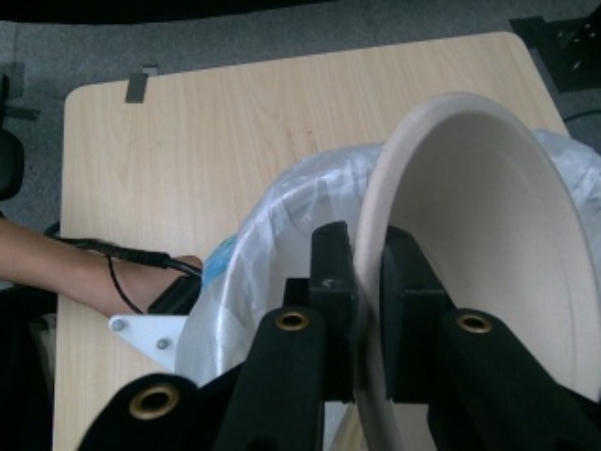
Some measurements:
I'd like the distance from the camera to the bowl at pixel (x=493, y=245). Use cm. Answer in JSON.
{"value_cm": 18.1}

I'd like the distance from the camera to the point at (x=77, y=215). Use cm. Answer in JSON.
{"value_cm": 44.9}

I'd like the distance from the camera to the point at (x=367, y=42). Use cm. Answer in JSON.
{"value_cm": 136.0}

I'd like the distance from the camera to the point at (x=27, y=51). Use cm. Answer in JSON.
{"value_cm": 138.5}

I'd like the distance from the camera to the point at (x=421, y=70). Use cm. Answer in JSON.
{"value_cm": 52.2}

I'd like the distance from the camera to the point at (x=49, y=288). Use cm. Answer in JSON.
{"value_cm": 34.0}

